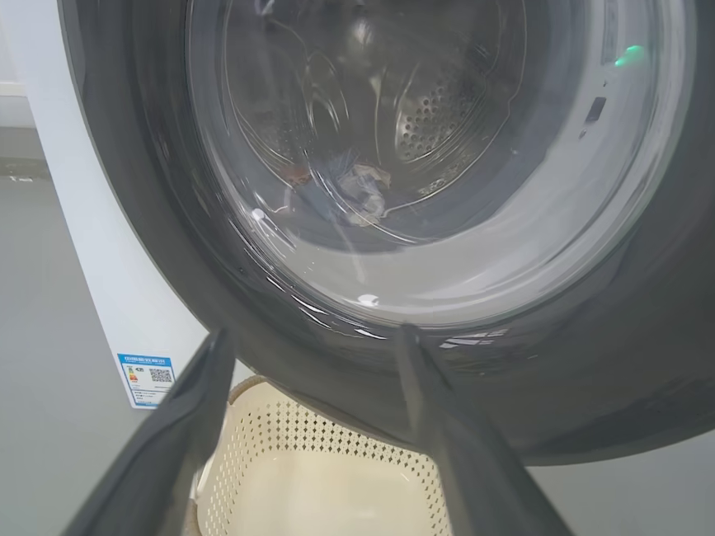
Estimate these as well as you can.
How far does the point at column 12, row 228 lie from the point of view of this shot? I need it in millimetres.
821 mm

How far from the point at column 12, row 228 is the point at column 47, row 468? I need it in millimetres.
612 mm

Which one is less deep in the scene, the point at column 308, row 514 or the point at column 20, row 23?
The point at column 20, row 23

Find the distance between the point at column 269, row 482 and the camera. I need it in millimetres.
498 mm

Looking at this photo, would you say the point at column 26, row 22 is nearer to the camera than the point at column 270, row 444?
Yes

